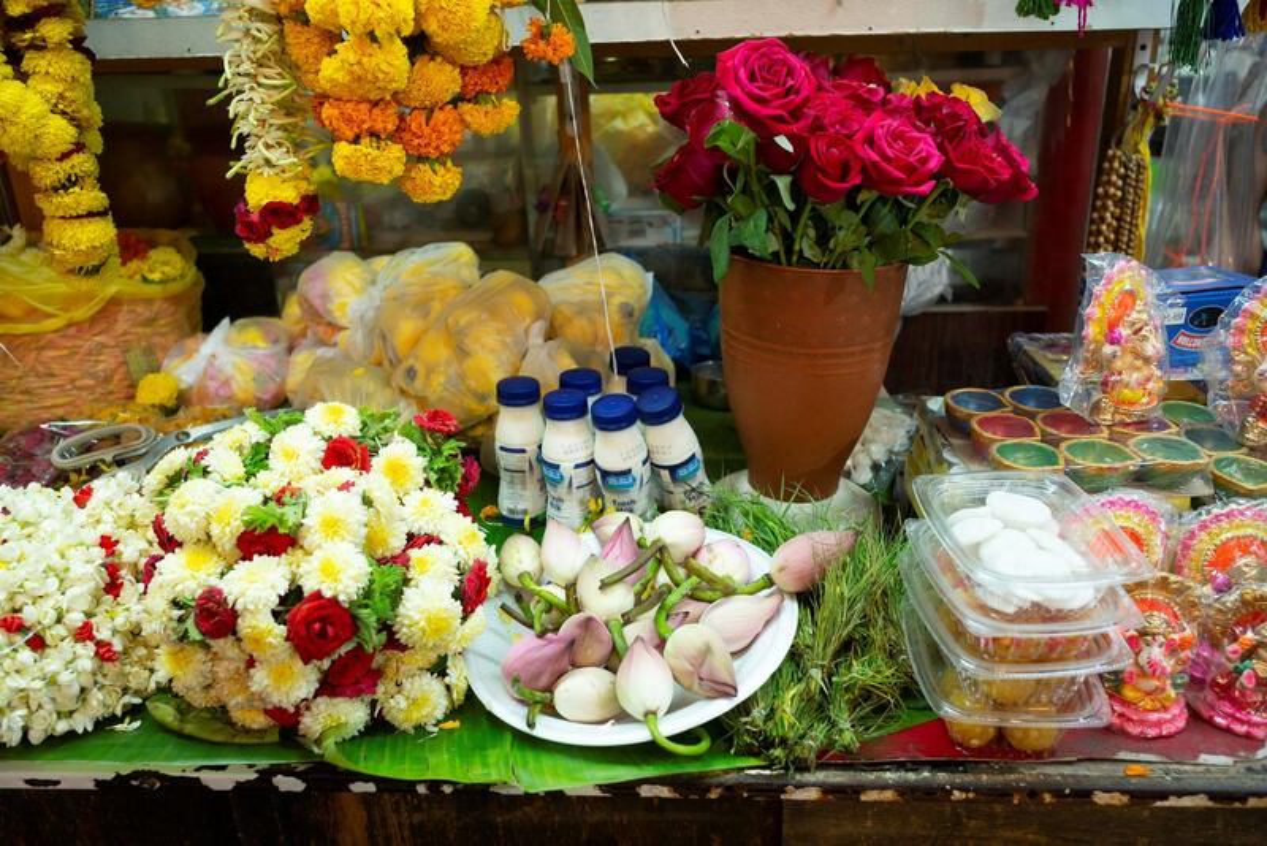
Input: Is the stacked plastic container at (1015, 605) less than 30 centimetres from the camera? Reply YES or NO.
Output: NO
